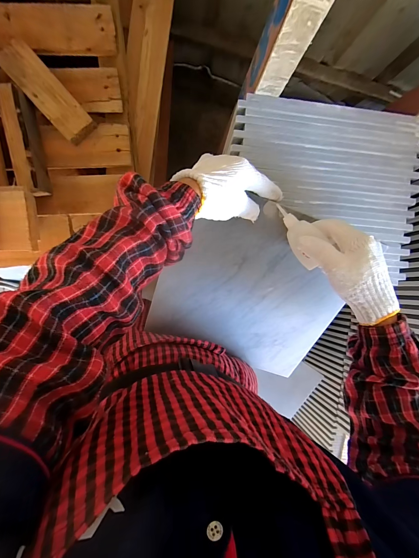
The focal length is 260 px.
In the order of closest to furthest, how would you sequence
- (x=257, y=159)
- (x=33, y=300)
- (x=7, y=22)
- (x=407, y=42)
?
(x=33, y=300) < (x=257, y=159) < (x=7, y=22) < (x=407, y=42)

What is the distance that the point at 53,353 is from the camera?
0.575 feet

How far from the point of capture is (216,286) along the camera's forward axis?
42.9 centimetres

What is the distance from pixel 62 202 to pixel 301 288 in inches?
19.87

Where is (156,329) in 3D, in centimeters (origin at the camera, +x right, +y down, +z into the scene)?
(-9.6, 9.2, 46.4)

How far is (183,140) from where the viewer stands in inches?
48.50

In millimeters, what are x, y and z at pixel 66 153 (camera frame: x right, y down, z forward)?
(-286, -251, 518)

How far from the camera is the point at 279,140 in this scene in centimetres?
41.0

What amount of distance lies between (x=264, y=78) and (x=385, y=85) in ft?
3.024

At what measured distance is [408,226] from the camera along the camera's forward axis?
446 millimetres

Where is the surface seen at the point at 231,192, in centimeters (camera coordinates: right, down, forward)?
(2.4, -9.7, 29.2)

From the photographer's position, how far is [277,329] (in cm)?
46.5

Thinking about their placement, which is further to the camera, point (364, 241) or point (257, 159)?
point (257, 159)

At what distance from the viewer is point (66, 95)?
0.481m

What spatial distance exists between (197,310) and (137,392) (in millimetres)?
232

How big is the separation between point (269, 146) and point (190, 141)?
95.7cm

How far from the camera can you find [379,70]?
0.927 m

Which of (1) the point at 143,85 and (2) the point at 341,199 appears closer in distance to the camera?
(2) the point at 341,199

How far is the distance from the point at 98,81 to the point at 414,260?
764 mm

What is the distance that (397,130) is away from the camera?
0.430m

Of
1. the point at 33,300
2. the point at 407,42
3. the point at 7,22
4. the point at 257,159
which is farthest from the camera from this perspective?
the point at 407,42

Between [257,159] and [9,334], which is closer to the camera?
[9,334]

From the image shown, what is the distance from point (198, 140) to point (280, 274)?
1071mm
